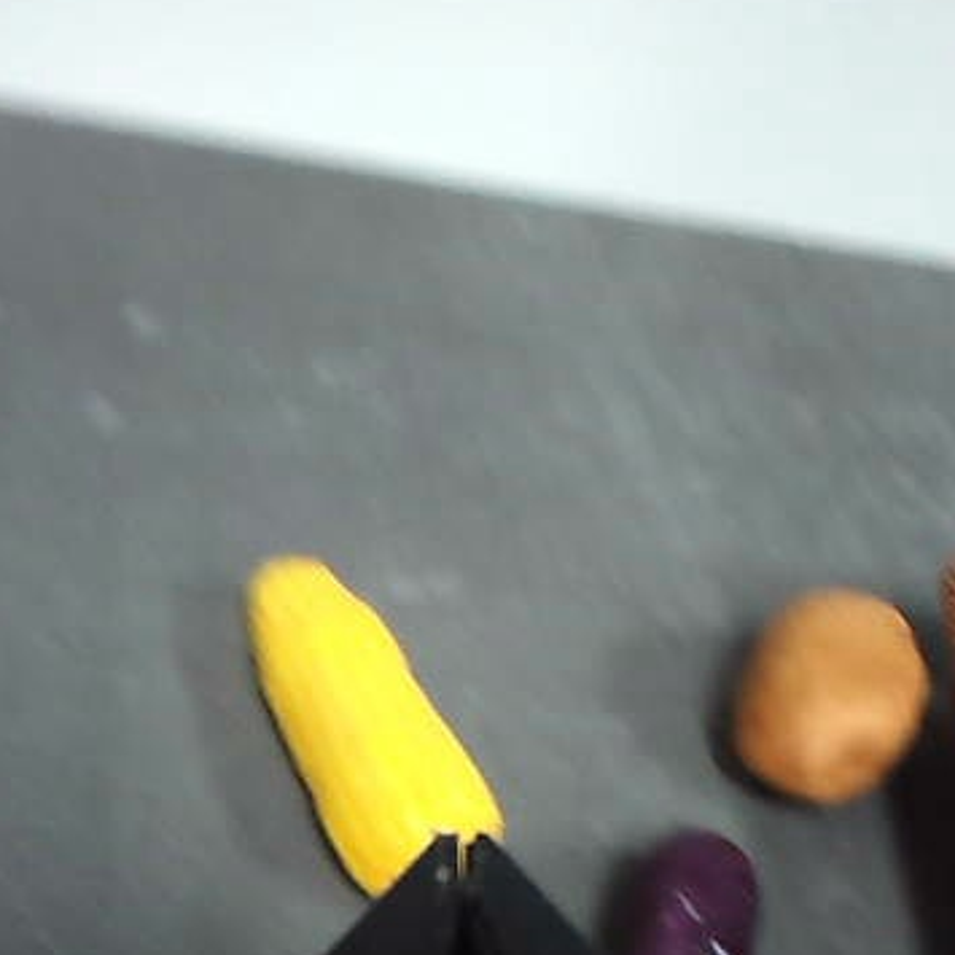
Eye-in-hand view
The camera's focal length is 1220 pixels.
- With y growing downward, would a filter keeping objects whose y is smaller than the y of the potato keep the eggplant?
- No.
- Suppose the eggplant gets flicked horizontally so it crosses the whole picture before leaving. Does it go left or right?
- Left.
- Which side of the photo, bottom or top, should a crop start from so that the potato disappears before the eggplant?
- Top.
